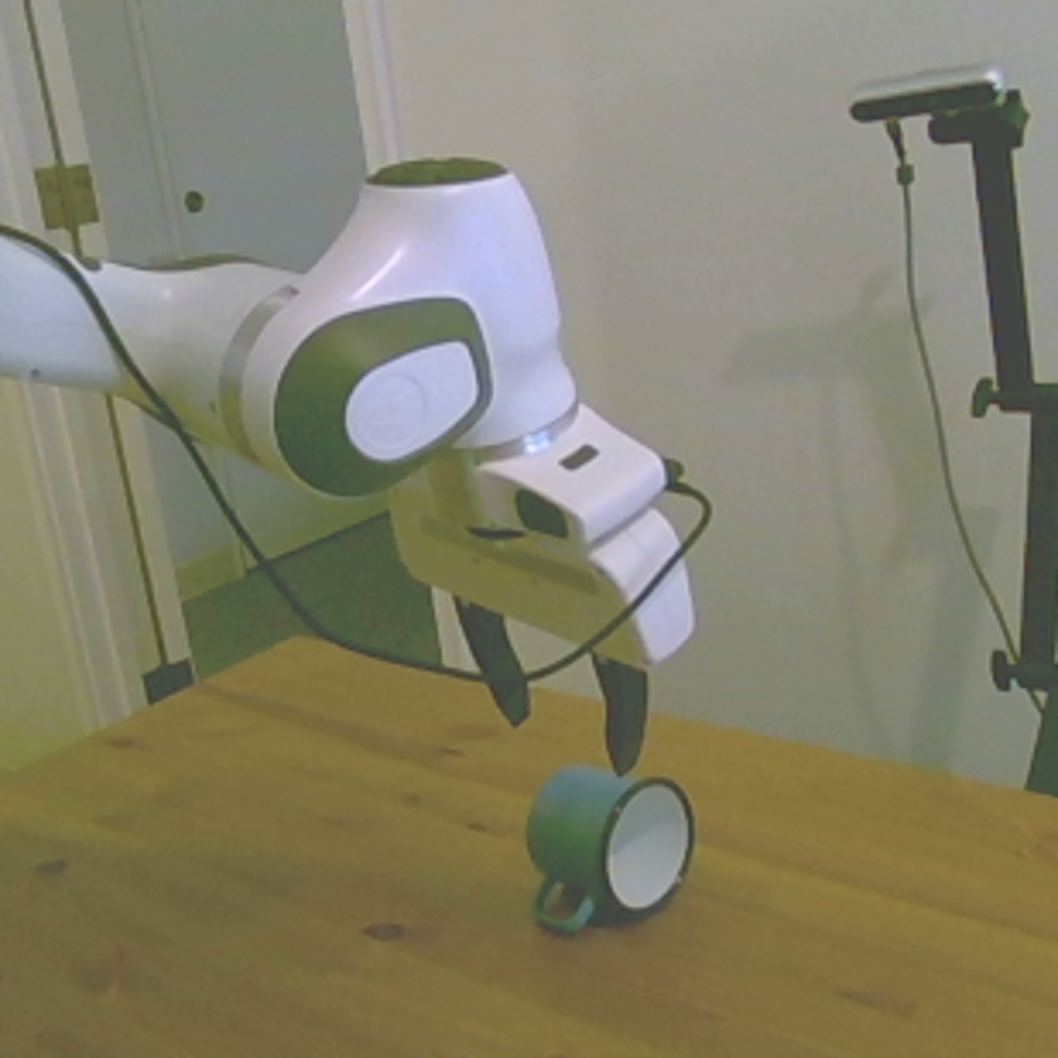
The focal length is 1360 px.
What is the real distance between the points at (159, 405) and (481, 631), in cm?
23.8
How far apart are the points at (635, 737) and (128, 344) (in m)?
0.34
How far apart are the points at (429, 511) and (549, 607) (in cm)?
9.5
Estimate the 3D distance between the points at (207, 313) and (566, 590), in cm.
22.7
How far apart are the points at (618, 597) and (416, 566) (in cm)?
17.3
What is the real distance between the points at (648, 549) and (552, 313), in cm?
12.3
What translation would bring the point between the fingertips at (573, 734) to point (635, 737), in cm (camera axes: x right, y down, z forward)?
3.2, -0.6, -4.4
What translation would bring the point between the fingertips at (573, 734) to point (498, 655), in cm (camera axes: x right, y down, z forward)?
-4.4, -4.6, 0.0
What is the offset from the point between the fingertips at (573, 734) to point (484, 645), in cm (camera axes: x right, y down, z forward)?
-5.2, -5.2, 0.3
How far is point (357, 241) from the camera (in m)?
0.61
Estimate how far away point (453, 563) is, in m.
0.77
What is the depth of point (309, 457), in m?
0.59
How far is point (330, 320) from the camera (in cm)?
58.3
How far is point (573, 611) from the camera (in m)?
0.70
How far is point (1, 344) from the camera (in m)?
0.59
